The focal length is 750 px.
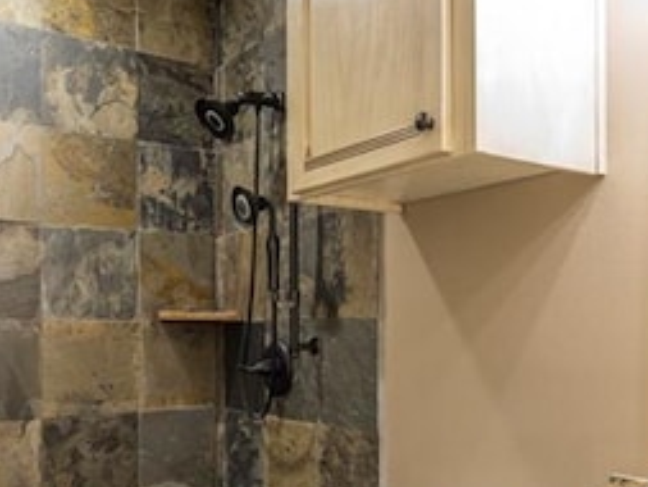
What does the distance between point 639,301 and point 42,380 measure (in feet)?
6.07

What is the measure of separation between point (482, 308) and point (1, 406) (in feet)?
5.07

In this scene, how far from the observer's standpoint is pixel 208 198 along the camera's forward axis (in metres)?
2.75

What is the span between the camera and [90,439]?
2449 mm

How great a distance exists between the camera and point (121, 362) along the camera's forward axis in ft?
8.29

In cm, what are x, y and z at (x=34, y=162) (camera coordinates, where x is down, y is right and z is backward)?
(-23, -88, -246)

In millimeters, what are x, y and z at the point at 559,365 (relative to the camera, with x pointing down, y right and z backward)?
(233, 451, -1370)

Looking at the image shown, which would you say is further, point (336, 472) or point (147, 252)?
point (147, 252)

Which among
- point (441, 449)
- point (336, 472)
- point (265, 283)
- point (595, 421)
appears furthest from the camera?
point (265, 283)

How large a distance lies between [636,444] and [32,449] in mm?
1853

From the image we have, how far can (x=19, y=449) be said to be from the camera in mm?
2330

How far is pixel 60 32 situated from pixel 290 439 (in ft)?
4.84

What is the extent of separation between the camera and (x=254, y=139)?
2.52m

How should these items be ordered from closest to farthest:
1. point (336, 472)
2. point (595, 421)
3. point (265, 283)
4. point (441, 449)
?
point (595, 421)
point (441, 449)
point (336, 472)
point (265, 283)

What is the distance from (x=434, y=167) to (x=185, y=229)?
1519mm

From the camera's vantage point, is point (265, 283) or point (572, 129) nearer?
point (572, 129)

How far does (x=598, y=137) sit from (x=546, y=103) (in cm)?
13

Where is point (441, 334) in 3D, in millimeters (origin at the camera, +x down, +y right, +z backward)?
(212, 274, -1683)

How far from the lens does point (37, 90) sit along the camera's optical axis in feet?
8.17

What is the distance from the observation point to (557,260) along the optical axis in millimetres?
1396

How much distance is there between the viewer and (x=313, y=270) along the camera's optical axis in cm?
220

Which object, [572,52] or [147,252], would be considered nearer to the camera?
[572,52]

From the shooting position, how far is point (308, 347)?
2.17 metres
